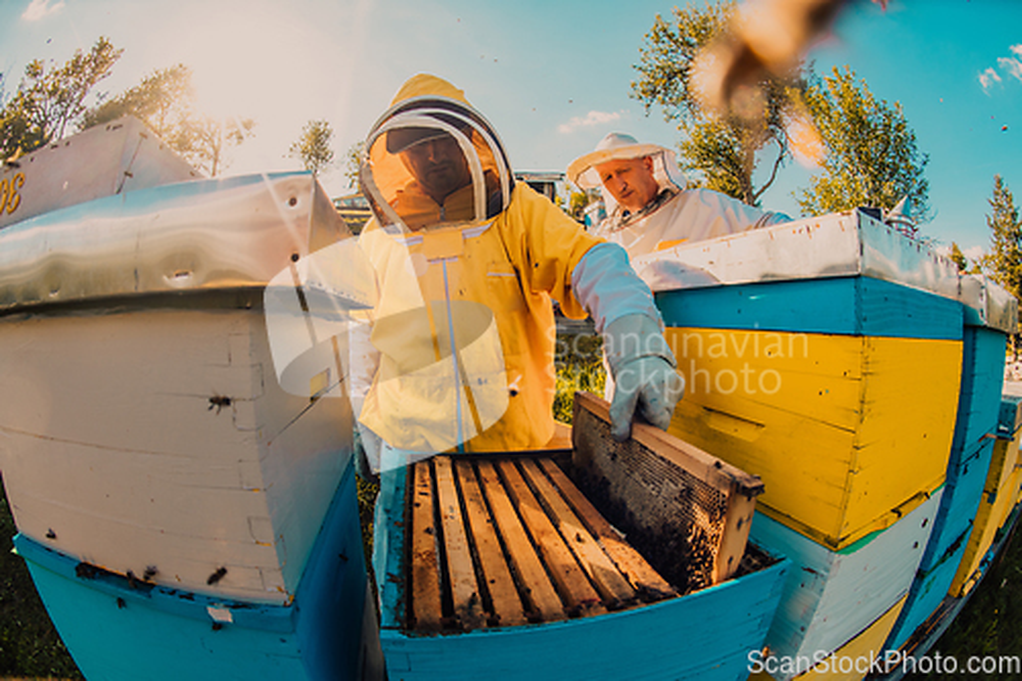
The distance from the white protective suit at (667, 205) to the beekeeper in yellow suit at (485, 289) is 96.1 cm.
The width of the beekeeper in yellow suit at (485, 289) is 58.3 cm.
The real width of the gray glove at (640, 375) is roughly 10.5 cm.
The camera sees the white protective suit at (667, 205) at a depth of 175.2 cm.
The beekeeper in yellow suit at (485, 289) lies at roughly 109.5 cm from the camera.
